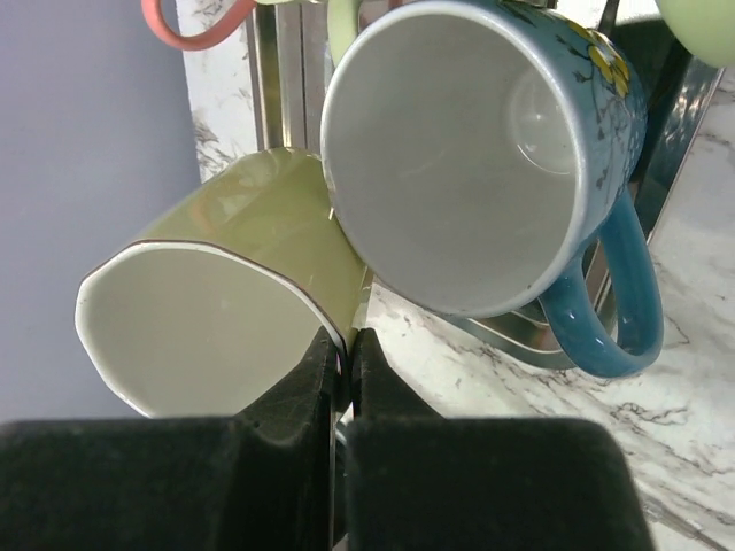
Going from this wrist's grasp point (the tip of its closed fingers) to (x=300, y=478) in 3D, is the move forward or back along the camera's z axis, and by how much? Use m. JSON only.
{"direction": "back", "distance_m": 0.082}

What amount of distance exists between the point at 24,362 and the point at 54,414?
8.6cm

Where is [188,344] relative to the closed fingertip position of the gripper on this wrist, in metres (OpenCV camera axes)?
(-0.062, 0.005, 0.018)

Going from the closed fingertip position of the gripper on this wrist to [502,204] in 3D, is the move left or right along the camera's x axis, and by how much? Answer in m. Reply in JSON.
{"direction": "right", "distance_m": 0.058}

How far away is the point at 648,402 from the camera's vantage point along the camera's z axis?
213mm

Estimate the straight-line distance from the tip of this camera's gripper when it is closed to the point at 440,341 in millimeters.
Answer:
157

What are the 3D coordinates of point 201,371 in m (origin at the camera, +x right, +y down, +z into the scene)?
(-0.063, 0.034, 0.167)

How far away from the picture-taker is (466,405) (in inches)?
11.95

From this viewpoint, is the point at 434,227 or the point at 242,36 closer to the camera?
the point at 434,227

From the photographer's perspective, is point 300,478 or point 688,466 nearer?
point 300,478

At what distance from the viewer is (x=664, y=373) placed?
0.663 feet

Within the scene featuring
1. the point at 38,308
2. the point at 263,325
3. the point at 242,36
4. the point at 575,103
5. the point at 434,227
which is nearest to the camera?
the point at 575,103

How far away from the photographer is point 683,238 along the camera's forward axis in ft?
0.576

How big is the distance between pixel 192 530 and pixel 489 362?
0.255 metres

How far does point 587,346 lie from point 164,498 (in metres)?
0.119

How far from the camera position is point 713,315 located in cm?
17.9

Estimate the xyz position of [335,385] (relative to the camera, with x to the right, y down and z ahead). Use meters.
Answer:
(-0.009, 0.028, 0.121)

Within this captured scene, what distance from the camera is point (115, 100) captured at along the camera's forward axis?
1.296ft

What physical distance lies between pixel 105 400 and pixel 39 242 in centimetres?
22.1

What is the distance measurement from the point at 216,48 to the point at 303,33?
0.346 feet

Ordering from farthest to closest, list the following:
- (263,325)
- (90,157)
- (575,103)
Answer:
(90,157)
(263,325)
(575,103)

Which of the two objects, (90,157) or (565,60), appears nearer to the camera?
(565,60)

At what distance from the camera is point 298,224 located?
5.30 inches

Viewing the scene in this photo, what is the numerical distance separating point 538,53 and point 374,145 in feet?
0.219

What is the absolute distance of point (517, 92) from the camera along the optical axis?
19.0 cm

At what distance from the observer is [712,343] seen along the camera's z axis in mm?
184

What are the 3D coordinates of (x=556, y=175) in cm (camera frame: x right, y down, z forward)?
(7.9, -4.4, 19.2)
